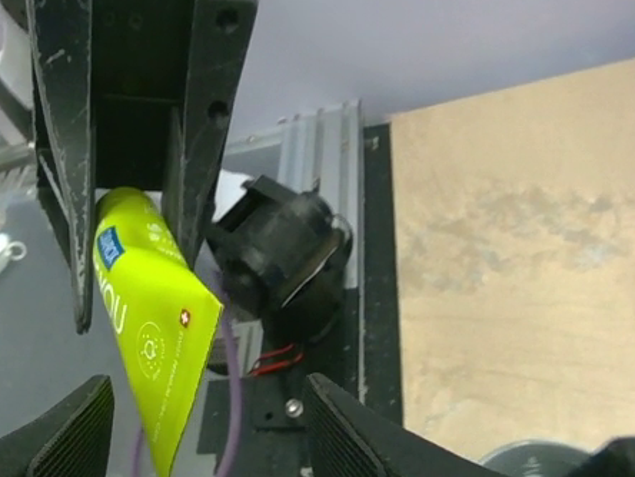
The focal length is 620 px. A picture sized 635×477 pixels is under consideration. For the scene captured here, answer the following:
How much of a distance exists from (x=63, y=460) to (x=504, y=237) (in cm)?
50.3

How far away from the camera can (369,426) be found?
0.104 meters

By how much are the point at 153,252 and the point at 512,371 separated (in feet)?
1.177

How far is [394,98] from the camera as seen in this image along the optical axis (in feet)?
2.400

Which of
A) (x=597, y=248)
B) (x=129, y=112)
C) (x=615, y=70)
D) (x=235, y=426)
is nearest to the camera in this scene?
(x=129, y=112)

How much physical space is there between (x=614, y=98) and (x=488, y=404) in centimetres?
33.1

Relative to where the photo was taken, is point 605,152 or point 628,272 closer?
point 628,272

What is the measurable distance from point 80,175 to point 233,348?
0.357 m

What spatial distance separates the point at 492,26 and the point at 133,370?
609 millimetres

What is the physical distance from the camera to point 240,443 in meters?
0.481

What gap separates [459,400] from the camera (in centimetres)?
46.5

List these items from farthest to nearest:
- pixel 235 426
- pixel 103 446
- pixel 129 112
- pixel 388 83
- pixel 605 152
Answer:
pixel 388 83, pixel 605 152, pixel 235 426, pixel 129 112, pixel 103 446

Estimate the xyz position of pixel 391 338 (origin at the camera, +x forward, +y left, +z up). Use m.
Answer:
(0.516, -0.056, -0.080)

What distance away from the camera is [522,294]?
508 millimetres

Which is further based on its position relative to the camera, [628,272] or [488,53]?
[488,53]

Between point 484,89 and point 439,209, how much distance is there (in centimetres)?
20.0

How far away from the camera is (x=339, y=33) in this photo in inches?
26.55

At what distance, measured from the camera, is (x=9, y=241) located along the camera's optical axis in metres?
0.727

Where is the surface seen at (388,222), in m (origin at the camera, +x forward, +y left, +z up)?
(0.600, -0.063, 0.015)

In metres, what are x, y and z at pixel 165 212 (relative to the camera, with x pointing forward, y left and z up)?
(0.235, 0.059, 0.010)

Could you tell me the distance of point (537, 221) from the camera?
1.806 feet

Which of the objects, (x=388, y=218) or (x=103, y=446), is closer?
(x=103, y=446)

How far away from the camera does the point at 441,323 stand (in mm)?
511
